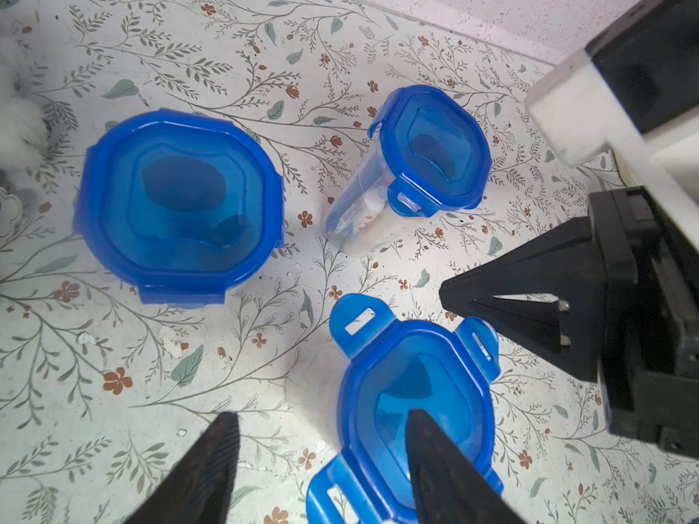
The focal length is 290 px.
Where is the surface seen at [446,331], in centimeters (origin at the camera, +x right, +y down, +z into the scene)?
(4.6, 3.2, 14.7)

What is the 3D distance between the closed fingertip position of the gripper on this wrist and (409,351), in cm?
5.9

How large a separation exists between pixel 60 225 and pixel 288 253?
185 mm

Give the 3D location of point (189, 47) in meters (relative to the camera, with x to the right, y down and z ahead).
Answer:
(-0.170, -0.214, 0.299)

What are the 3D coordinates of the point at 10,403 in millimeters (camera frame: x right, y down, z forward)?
(-234, 92, 186)

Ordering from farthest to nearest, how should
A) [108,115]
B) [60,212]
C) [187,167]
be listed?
[108,115]
[60,212]
[187,167]

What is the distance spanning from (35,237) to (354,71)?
368 mm

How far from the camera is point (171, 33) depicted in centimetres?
29.5

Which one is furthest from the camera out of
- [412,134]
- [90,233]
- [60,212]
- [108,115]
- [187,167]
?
[108,115]

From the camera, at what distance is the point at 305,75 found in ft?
1.13

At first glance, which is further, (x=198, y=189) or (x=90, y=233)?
(x=198, y=189)

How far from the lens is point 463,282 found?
169 mm

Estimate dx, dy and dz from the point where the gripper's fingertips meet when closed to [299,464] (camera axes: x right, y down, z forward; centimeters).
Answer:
(-3.7, 11.1, 15.2)

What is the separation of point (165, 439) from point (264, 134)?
0.28m

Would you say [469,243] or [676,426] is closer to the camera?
[676,426]

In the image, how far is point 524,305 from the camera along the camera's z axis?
15.7cm

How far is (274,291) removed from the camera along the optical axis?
0.894 feet

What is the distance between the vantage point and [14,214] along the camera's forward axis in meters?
0.21

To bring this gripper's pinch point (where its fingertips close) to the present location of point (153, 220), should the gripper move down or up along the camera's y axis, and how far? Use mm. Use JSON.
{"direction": "up", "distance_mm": 67}

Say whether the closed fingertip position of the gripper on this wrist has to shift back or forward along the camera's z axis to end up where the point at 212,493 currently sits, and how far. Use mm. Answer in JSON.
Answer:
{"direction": "back", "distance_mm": 23}

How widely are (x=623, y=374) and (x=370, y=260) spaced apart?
0.704 feet

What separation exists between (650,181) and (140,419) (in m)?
0.30

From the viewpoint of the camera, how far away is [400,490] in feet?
0.40

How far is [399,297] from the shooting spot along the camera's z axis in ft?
1.05

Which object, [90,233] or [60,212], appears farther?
[60,212]

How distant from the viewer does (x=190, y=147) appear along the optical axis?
5.56 inches

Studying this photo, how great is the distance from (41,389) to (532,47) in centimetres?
83.9
